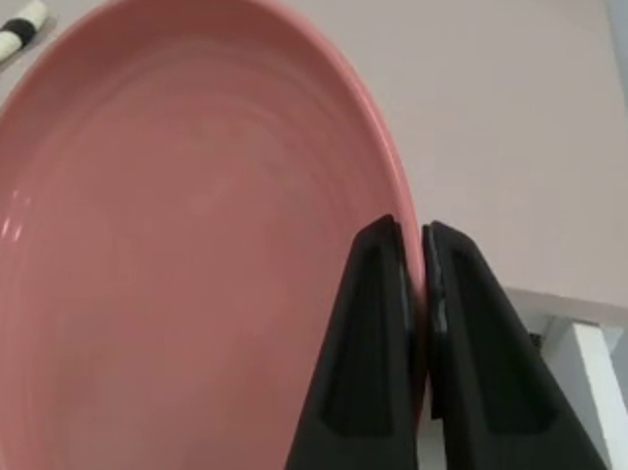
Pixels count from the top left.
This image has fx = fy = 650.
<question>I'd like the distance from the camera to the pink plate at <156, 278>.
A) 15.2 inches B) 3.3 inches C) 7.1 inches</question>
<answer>C</answer>
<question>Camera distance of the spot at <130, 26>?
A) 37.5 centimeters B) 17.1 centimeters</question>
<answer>B</answer>
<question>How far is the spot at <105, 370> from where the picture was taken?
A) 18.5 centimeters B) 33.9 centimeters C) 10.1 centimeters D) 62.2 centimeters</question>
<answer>A</answer>
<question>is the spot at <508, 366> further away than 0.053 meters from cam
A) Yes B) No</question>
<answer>A</answer>
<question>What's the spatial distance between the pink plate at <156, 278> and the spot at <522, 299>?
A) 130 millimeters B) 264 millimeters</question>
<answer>B</answer>
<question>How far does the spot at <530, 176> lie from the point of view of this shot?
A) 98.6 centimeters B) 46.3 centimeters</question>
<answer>B</answer>
